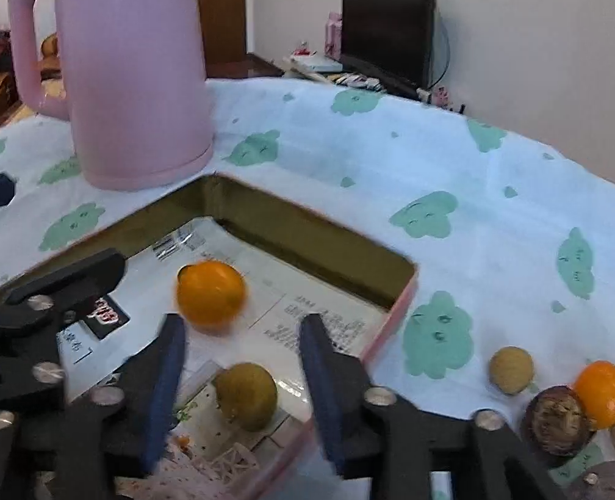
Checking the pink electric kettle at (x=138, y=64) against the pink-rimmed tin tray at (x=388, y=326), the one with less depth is the pink-rimmed tin tray.
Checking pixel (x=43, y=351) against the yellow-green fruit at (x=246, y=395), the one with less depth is pixel (x=43, y=351).
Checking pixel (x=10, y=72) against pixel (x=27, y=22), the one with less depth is pixel (x=27, y=22).
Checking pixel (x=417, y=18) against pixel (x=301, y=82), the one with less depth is pixel (x=301, y=82).
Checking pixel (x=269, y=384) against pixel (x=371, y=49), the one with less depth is pixel (x=269, y=384).
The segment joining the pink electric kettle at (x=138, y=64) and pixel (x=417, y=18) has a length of 1610mm.
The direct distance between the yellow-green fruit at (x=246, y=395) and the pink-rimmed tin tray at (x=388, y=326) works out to 65mm.
